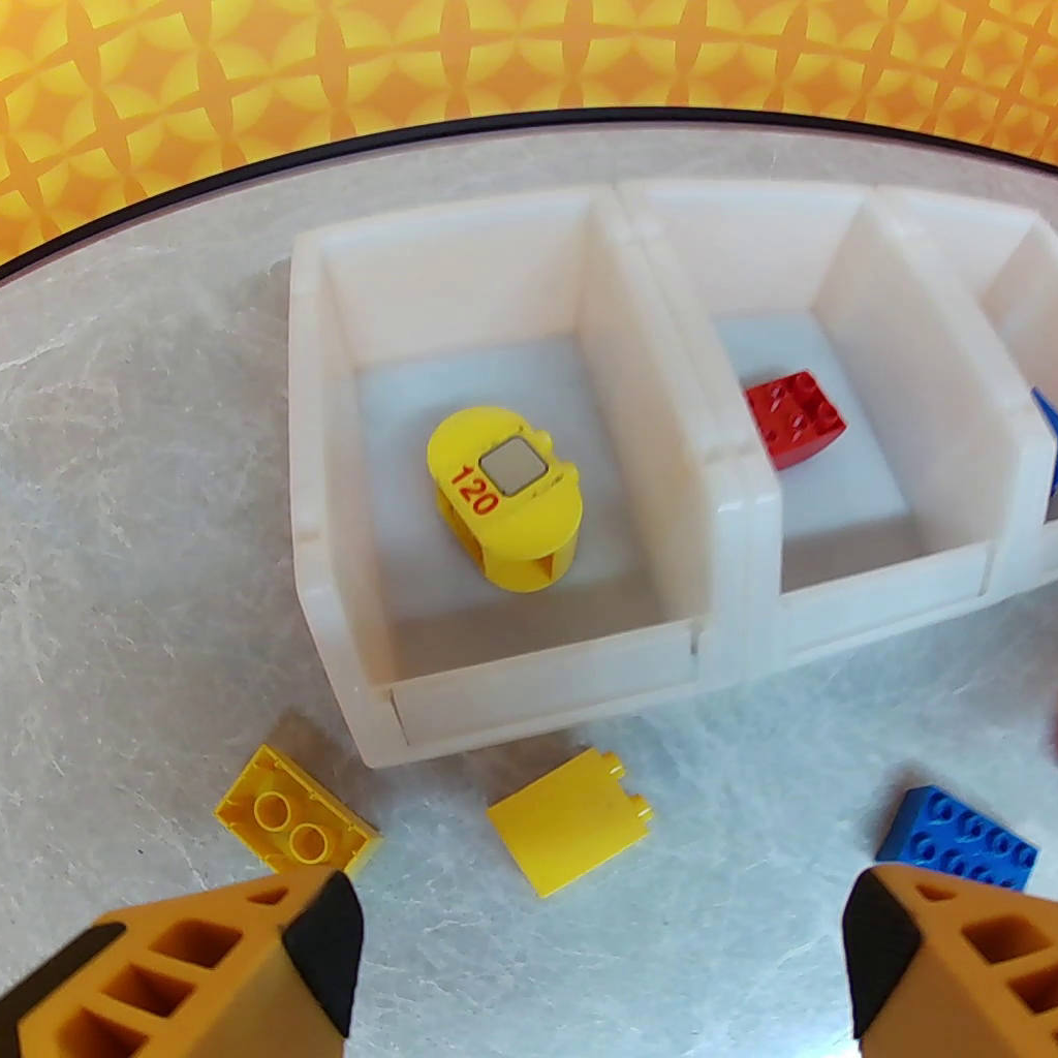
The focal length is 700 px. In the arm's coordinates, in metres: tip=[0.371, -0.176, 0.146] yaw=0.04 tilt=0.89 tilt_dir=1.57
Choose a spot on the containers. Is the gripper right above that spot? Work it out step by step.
Containers: pixel (723, 487)
Spot straight below the gripper: (529, 860)
Error right in the picture ≈ 0.050 m
Error up in the picture ≈ 0.096 m
Picture right, in the arm's axes = (cos(yaw), sin(yaw)) = (cos(0.04), sin(0.04)) = (0.999, 0.040)
Picture up, in the arm's axes = (-sin(yaw), cos(yaw)) = (-0.040, 0.999)
Move = error right * picture right + error up * picture up = 0.050 * (0.999, 0.040) + 0.096 * (-0.040, 0.999) = (0.046, 0.098) m
New position = tip + move = (0.371, -0.176) + (0.046, 0.098) = (0.417, -0.078) m
Distance to move = sqrt(0.046^2 + 0.098^2) = 0.108 m
Lined up (within 0.02 m)? 0.108 >= 0.02, so no
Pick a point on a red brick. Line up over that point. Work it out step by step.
Red brick: pixel (794, 416)
Spot straight below the gripper: (529, 860)
Error right in the picture ≈ 0.101 m
Error up in the picture ≈ 0.160 m
Picture right, in the arm's axes = (cos(yaw), sin(yaw)) = (cos(0.04), sin(0.04)) = (0.999, 0.040)
Picture up, in the arm's axes = (-sin(yaw), cos(yaw)) = (-0.040, 0.999)
Move = error right * picture right + error up * picture up = 0.101 * (0.999, 0.040) + 0.160 * (-0.040, 0.999) = (0.094, 0.164) m
New position = tip + move = (0.371, -0.176) + (0.094, 0.164) = (0.465, -0.012) m
Distance to move = sqrt(0.094^2 + 0.164^2) = 0.189 m
Lined up already (within 0.02 m)? 0.189 >= 0.02, so no
